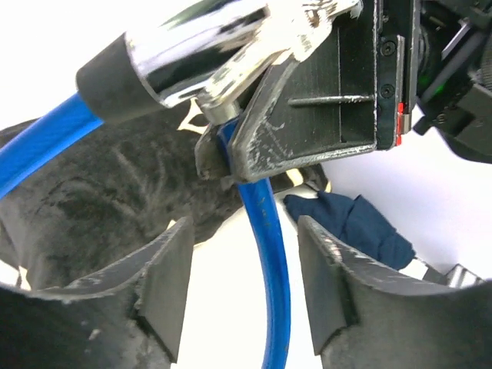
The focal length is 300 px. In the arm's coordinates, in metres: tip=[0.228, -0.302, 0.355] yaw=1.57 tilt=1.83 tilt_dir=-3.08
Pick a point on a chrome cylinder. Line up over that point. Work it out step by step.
Chrome cylinder: pixel (177, 54)
Spot straight below the gripper: (246, 222)
Error right in the image ≈ -0.035 m
Error up in the image ≈ -0.022 m (as if seen from straight overhead; perspective puts the point's pixel above the landing spot)
Image right, in the arm's axes = (cos(yaw), sin(yaw)) = (cos(1.57), sin(1.57)) = (0.001, 1.000)
Image up, in the arm's axes = (-sin(yaw), cos(yaw)) = (-1.000, 0.001)
Move = error right * image right + error up * image up = -0.035 * (0.001, 1.000) + (-0.022) * (-1.000, 0.001) = (0.022, -0.035) m
Target = tip + move = (0.228, -0.302) + (0.022, -0.035) = (0.250, -0.337) m
Distance to move = sqrt(0.022^2 + (-0.035)^2) = 0.041 m
Lined up to begin with (within 0.02 m)? 0.041 >= 0.02, so no
